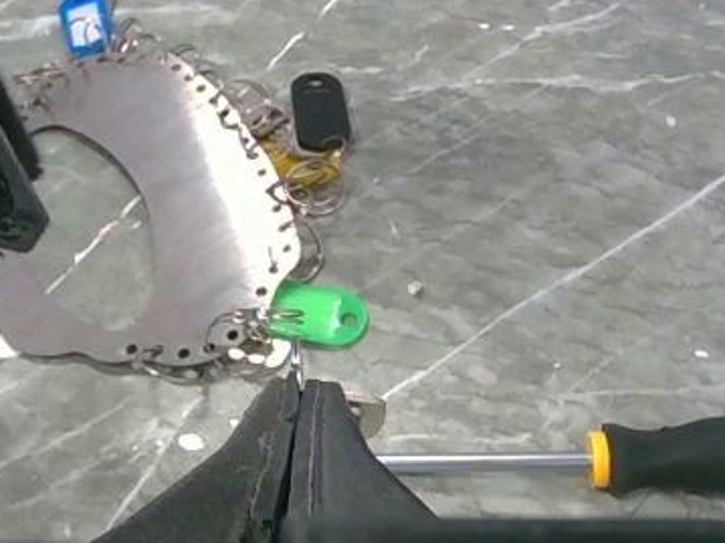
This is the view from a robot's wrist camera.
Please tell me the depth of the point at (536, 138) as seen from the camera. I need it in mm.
approximately 355mm
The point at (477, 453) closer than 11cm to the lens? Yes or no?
no
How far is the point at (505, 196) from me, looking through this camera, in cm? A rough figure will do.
approximately 34cm
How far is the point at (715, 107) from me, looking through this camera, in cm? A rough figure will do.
approximately 36cm
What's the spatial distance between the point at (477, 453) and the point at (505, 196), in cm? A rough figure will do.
approximately 11cm
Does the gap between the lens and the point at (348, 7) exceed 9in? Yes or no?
yes
